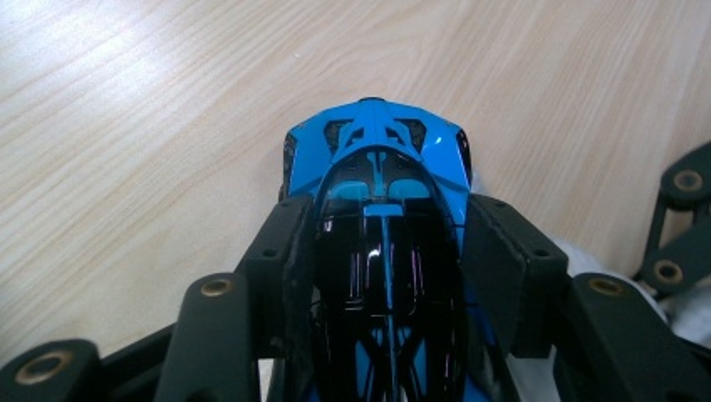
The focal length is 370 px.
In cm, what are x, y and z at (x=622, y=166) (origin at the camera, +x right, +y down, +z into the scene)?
(11.7, -1.5, 15.8)

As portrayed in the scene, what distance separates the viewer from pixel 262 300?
0.070 meters

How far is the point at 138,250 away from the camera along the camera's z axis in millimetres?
136

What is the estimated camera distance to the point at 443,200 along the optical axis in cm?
10.6

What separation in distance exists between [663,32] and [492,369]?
0.736 ft

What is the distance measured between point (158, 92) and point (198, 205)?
67 mm

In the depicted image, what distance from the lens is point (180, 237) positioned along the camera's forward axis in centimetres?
13.8

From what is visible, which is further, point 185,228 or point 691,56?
point 691,56

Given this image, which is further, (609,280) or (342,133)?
(342,133)

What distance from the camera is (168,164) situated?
0.153 m

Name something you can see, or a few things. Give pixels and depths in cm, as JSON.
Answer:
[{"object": "toy car", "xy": [378, 168], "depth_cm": 11.4}]

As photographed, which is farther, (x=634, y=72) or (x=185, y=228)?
(x=634, y=72)

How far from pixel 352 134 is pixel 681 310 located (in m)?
0.129

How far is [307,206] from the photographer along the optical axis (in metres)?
0.091

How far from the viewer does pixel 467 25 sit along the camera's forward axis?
0.652 ft

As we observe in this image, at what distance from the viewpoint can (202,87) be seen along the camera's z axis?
17.4 centimetres

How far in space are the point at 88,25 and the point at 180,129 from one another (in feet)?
0.309

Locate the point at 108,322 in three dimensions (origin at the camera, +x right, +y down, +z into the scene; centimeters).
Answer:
(-8.5, 4.2, 12.4)
